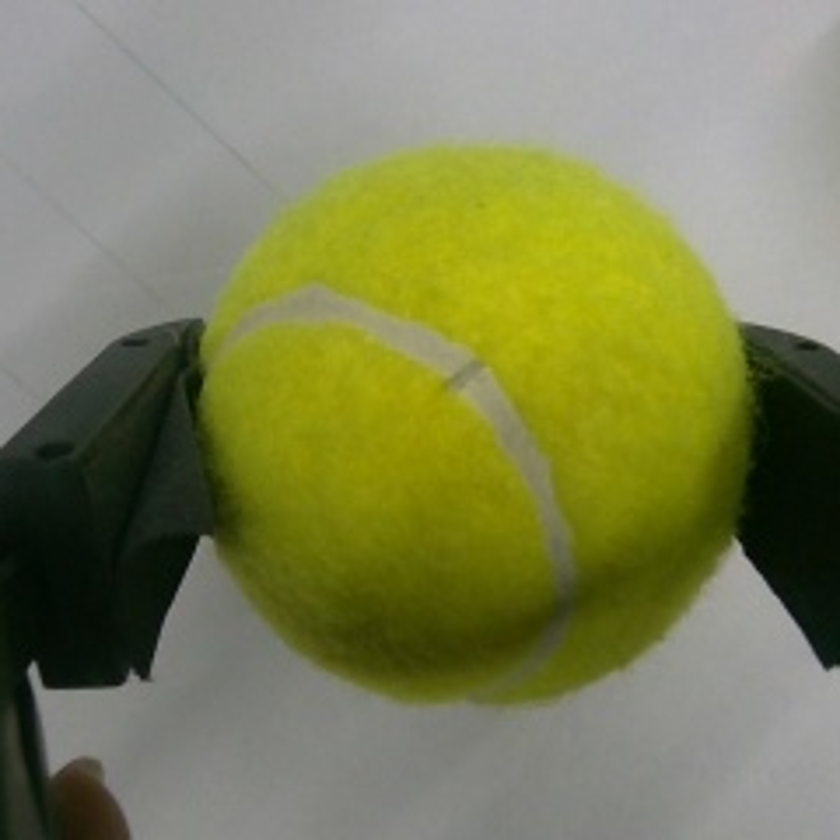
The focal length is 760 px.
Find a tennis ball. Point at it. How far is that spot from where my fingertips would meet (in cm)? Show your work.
Where the fingertips would meet: at (457, 387), depth ~ 10.8 cm
Tennis ball: at (477, 397), depth ~ 6.0 cm
Ahead = object depth - fingertip depth = 6.0 - 10.8 = -4.8 cm
Right of the fingertips ~ 0.0 cm
Down from the fingertips ~ 0.3 cm
Distance = sqrt(ahead**2 + right**2 + down**2) = sqrt((-4.8)**2 + 0.0**2 + 0.3**2) = 4.8 cm
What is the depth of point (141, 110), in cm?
14.6
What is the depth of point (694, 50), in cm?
16.1
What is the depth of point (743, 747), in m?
0.18
